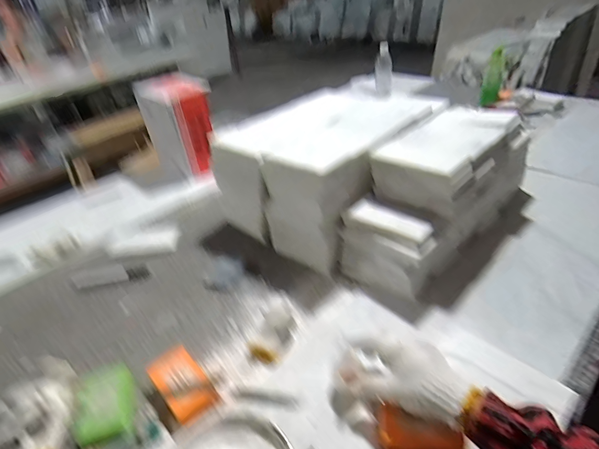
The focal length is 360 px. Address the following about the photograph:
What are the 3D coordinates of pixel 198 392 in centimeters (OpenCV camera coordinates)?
(-14.1, 23.6, 50.2)

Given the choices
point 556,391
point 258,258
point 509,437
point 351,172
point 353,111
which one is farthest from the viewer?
point 353,111

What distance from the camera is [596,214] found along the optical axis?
2.497 feet

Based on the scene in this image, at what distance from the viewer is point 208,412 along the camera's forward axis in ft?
1.618

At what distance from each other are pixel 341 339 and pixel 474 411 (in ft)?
0.754

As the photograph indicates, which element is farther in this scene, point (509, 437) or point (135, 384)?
point (135, 384)

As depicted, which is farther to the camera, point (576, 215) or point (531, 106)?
point (531, 106)

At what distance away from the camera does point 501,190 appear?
74.9cm

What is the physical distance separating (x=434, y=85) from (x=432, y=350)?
124.3 centimetres

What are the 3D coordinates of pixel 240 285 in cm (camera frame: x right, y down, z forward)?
(-11.4, 11.9, 69.4)

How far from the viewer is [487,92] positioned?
53.67 inches

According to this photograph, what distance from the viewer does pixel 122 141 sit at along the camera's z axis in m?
2.442

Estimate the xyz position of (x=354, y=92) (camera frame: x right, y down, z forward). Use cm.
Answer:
(27.4, -65.5, 177.4)

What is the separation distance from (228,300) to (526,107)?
1.345 meters

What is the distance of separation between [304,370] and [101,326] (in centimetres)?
38.4

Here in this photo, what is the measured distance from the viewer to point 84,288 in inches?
28.64

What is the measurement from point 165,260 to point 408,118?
634 mm

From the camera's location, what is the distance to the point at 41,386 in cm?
50.8

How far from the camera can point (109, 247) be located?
831mm

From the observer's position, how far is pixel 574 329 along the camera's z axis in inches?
21.75

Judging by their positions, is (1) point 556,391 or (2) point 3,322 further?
(2) point 3,322

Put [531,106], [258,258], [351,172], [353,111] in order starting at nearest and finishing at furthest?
[351,172]
[258,258]
[353,111]
[531,106]

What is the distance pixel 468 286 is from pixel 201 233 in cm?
58.1
